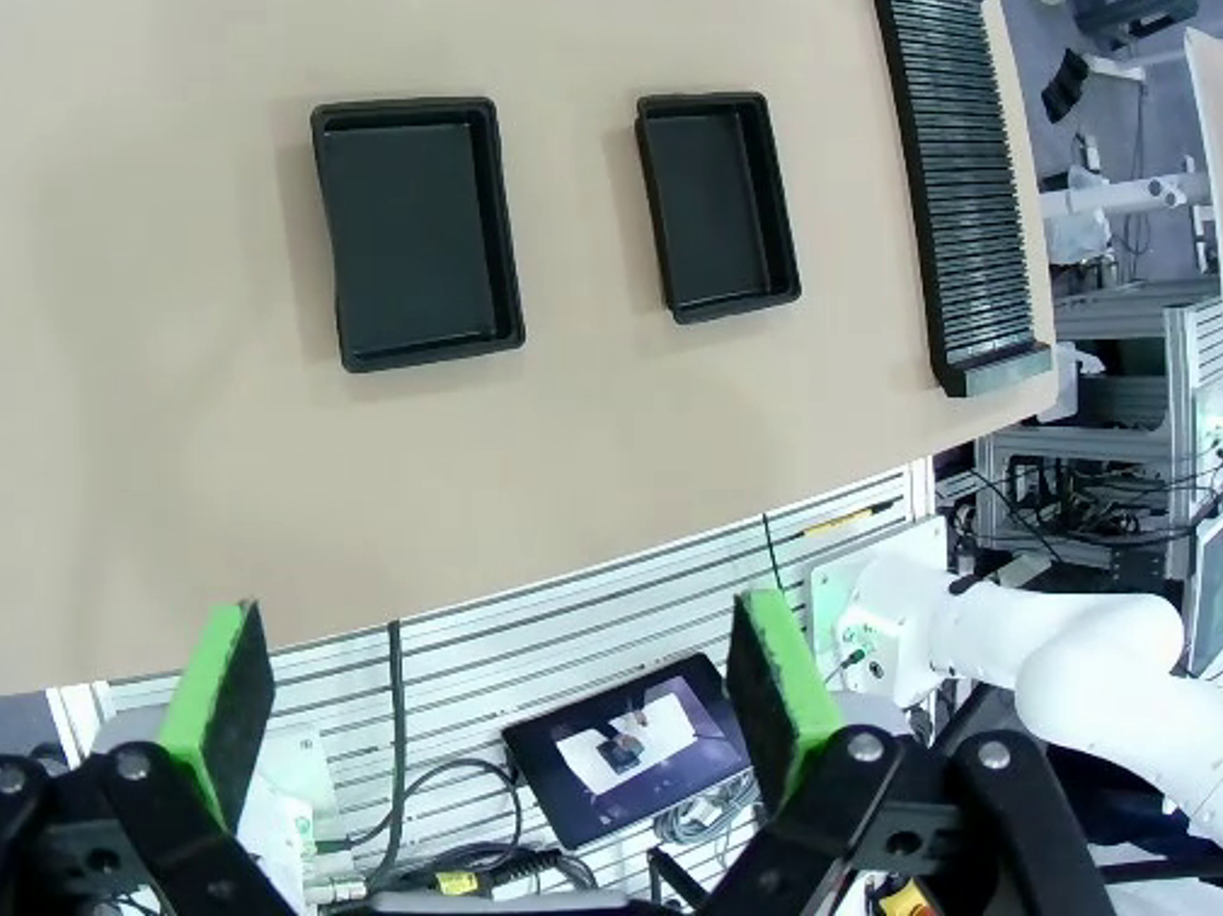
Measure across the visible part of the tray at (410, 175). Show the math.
Actual size: about 13.1 cm
Opposite edges: (330, 240), (506, 217)
Size in the image = sqrt((506 - 330)^2 + (240 - 217)^2) = 177 px
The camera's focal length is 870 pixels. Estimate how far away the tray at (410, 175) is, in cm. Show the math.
Depth = focal length * actual size / size in the image = 870 * 13.1 / 177 = 64.4 cm
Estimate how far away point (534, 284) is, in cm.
68.1
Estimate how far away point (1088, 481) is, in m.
2.008
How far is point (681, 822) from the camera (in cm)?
88.6
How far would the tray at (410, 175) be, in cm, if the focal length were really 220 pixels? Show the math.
Depth = focal length * actual size / size in the image = 220 * 13.1 / 177 = 16.3 cm
